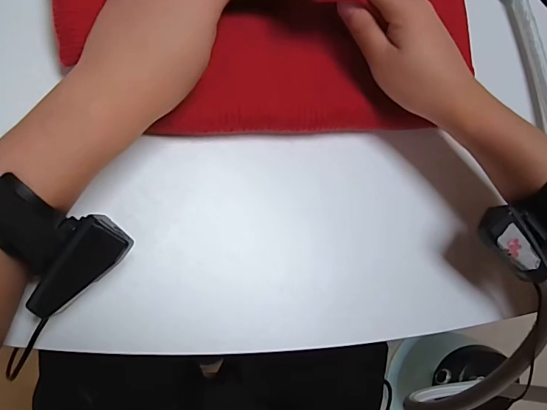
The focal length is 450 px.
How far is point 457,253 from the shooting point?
36.1 centimetres

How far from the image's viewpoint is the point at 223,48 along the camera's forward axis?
12.46 inches

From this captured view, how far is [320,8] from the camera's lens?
0.357m

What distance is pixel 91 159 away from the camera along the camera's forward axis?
226 millimetres

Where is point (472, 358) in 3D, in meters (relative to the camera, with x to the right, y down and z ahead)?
(0.501, 0.376, 0.987)

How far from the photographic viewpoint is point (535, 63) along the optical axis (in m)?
0.424

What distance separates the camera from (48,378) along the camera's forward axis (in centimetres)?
42.7

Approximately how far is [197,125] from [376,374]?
398mm

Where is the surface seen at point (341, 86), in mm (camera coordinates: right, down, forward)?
(54, -88, 333)

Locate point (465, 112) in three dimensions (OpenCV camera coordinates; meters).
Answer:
(0.137, -0.061, 0.292)

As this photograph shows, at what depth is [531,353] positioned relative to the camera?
389 millimetres

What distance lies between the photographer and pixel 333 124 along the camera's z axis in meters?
0.327

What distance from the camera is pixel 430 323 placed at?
13.57 inches
